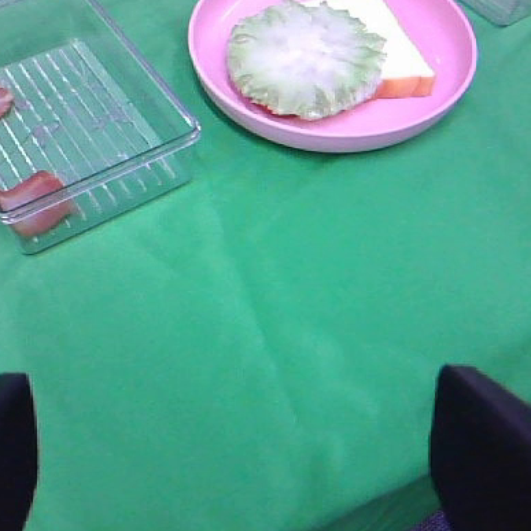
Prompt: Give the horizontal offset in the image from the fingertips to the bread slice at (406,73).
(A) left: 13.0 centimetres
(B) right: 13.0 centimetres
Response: B

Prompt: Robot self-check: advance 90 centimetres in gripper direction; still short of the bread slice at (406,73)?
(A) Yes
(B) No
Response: B

